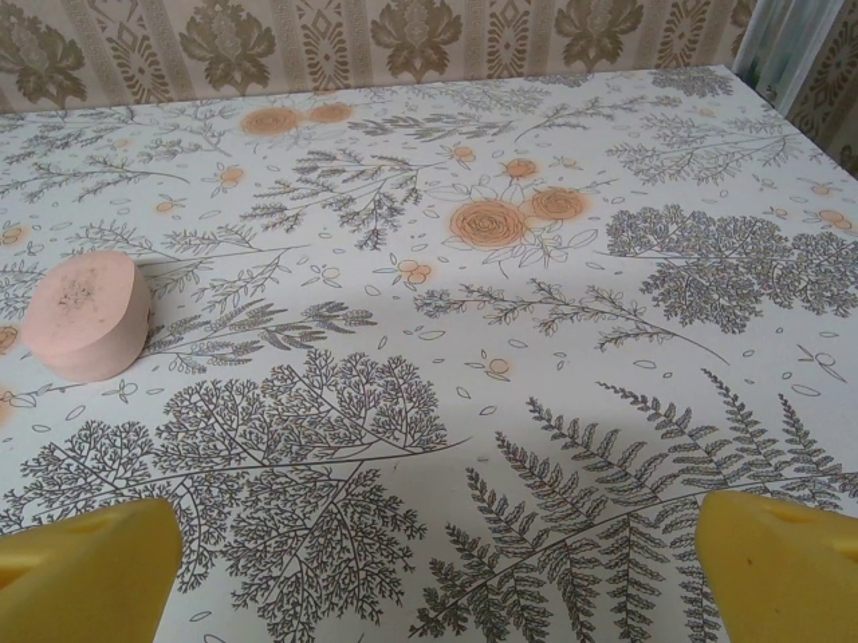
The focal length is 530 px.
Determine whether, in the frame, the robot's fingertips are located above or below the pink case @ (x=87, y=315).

The robot's fingertips appear below the pink case @ (x=87, y=315) in the frame.

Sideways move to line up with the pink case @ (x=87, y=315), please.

Estimate: 13.3 cm to the left.

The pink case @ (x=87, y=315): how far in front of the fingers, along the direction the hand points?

About 11.4 cm along the axis.

